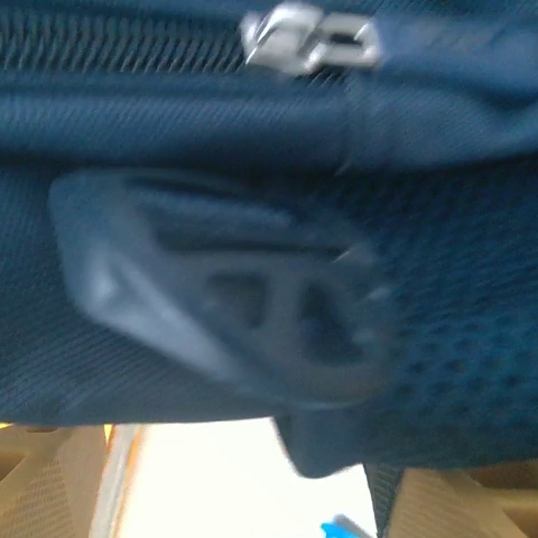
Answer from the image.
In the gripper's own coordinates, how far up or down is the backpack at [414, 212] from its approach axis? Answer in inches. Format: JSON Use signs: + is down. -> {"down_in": -2.0}
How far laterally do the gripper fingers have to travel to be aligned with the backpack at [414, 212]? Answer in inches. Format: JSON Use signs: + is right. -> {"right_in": 1.0}
